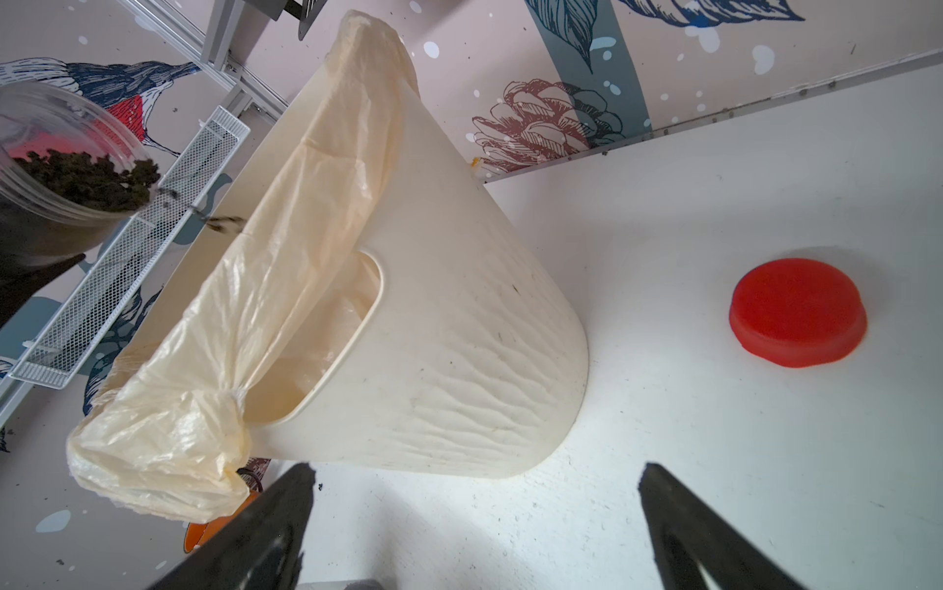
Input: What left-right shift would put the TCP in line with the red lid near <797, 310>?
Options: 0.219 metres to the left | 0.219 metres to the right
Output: 0.219 metres to the right
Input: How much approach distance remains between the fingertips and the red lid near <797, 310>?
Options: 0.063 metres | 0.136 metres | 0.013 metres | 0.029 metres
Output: 0.136 metres
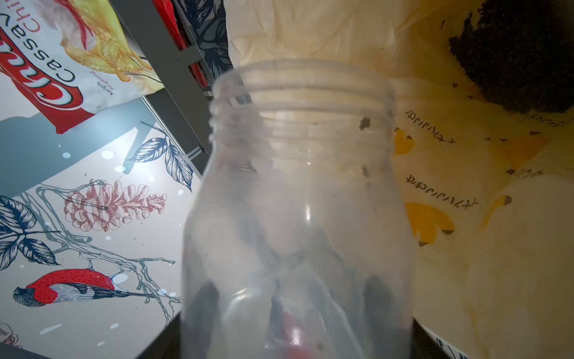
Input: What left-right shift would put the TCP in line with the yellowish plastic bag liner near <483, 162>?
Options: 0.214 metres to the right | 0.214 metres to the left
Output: 0.214 metres to the right
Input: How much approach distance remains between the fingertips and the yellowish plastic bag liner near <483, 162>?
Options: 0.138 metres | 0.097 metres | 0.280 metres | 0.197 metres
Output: 0.138 metres
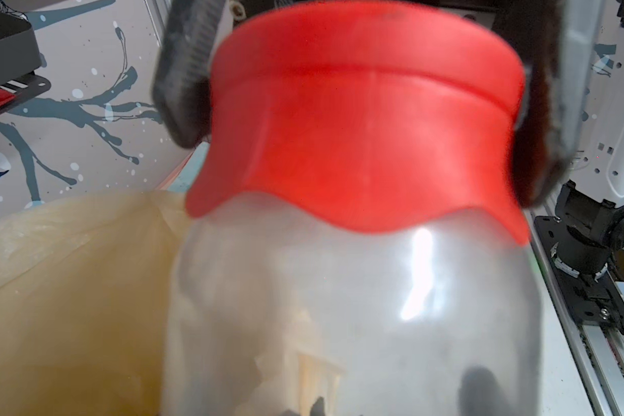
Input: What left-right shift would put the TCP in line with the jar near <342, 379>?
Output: 0.002 metres to the right
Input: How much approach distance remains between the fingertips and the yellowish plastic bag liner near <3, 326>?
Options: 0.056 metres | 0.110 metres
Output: 0.110 metres
